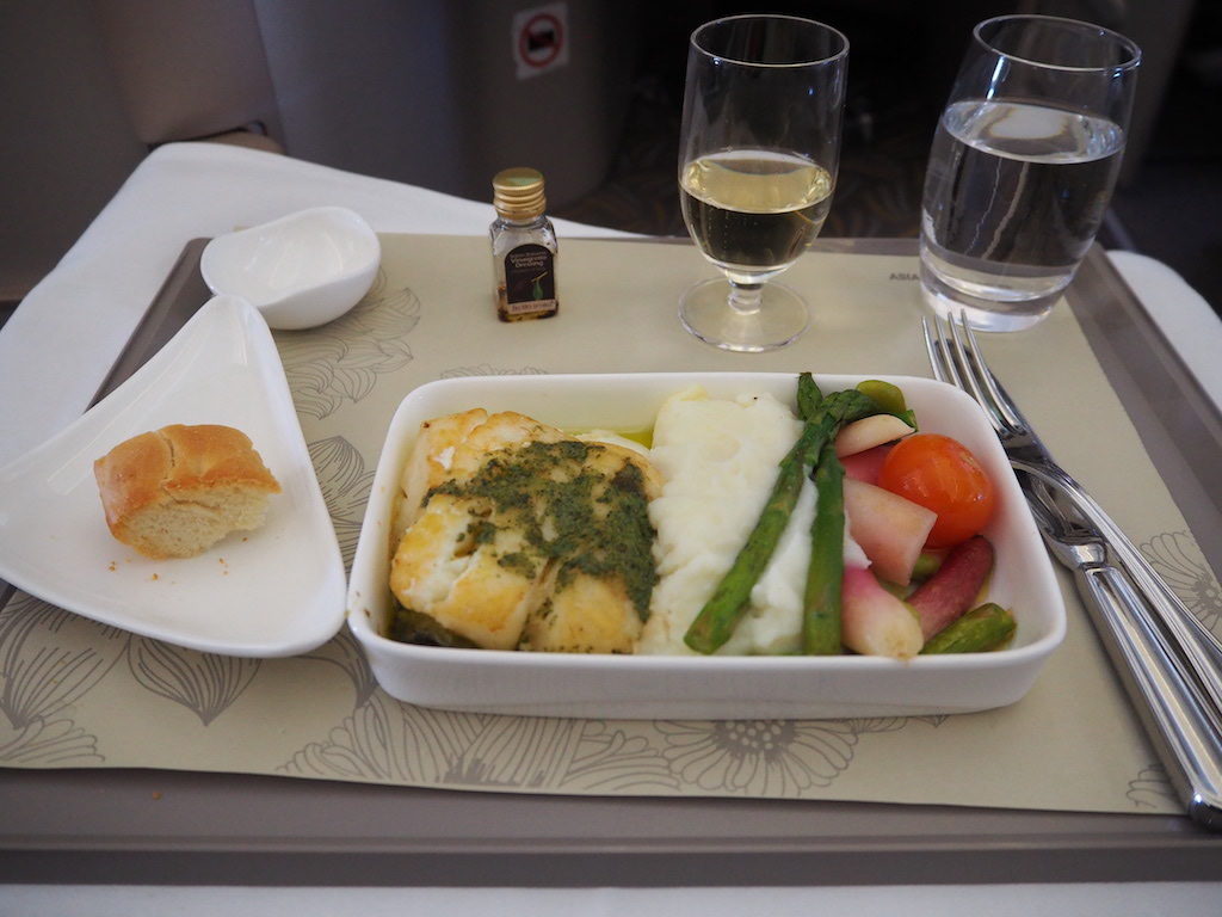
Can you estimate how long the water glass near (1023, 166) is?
11.7 centimeters
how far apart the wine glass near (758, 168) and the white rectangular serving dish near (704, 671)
20.9 centimeters
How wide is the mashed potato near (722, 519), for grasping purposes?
5.6 centimeters
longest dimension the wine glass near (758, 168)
12.0 centimeters
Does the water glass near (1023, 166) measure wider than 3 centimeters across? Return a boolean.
true
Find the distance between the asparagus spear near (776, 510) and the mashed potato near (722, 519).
1.5 centimeters
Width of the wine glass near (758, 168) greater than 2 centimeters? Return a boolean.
true
